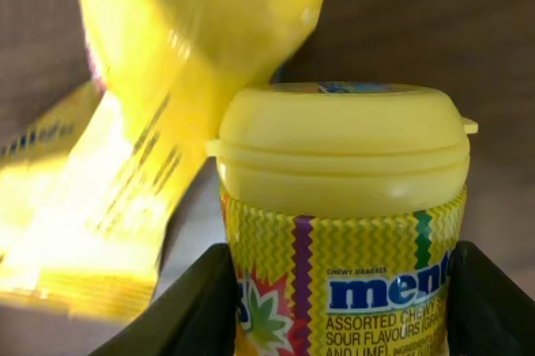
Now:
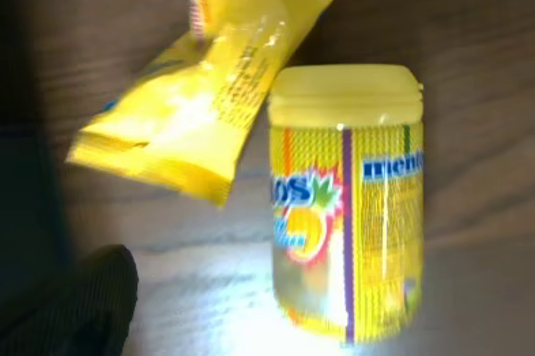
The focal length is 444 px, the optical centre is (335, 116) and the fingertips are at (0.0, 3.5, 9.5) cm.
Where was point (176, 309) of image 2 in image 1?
out of view
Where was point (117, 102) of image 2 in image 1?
out of view
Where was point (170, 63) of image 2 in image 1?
[54, 131]
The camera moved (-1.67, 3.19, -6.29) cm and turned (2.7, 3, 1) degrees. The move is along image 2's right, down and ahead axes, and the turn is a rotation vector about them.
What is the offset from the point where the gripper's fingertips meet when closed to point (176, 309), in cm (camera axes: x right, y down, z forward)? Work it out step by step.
Same point in image 1: out of view, so can't triangulate
Estimated depth ~ 20.7 cm
Right of the camera = (x - centre x) * depth / focal length = (176 - 335) * 20.7 / 444 = -7.4 cm
Down from the camera = (y - centre y) * depth / focal length = (309 - 116) * 20.7 / 444 = 9.0 cm
From the fingertips = (right, down, depth) - fingertips = (-7.4, 9.0, 20.7) - (0.0, 3.5, 9.5) = (-7.4, 5.5, 11.2) cm
Would the fingertips close on that exact spot? no
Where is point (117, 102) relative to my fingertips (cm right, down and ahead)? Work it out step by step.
Same point in image 1: out of view, so can't triangulate
Estimated depth ~ 16.4 cm
Right of the camera = (x - centre x) * depth / focal length = (117 - 335) * 16.4 / 444 = -8.1 cm
Down from the camera = (y - centre y) * depth / focal length = (102 - 116) * 16.4 / 444 = -0.5 cm
From the fingertips = (right, down, depth) - fingertips = (-8.1, -0.5, 16.4) - (0.0, 3.5, 9.5) = (-8.1, -4.0, 6.9) cm
Would the fingertips close on that exact spot? no
